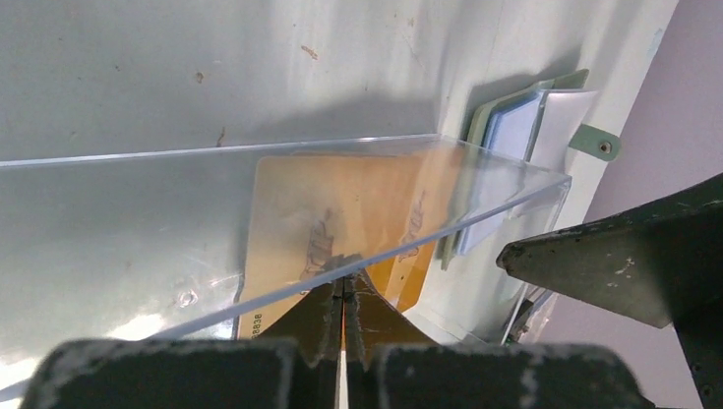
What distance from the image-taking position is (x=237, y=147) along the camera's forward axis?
0.393 feet

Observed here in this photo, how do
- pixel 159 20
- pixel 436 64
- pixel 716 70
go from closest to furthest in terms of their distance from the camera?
pixel 159 20 < pixel 436 64 < pixel 716 70

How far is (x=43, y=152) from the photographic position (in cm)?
8.4

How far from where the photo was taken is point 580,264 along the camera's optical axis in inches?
6.56

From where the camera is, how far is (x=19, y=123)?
7.9 cm

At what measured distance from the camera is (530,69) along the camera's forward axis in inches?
10.04

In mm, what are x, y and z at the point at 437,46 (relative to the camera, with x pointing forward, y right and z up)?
(174, 31, 64)

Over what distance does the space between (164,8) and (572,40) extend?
27.8 cm

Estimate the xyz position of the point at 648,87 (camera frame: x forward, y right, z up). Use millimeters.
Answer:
(568, 378, 155)

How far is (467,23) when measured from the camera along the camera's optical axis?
0.605ft

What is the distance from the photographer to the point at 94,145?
91 mm

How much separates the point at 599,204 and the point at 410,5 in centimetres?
60.3

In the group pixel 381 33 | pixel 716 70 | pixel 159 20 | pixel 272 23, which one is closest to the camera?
pixel 159 20

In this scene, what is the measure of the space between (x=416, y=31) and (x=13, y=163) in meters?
0.13

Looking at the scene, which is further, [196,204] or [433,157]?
[433,157]

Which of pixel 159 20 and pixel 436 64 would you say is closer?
pixel 159 20

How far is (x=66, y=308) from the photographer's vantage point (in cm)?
10.0

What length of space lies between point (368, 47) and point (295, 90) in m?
0.03

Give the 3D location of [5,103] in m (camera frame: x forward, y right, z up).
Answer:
(0.077, -0.066, 0.019)

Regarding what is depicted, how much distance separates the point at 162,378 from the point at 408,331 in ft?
0.20

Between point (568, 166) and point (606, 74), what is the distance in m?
0.09

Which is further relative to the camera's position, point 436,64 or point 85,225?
point 436,64

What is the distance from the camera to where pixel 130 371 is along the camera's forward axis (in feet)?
0.10
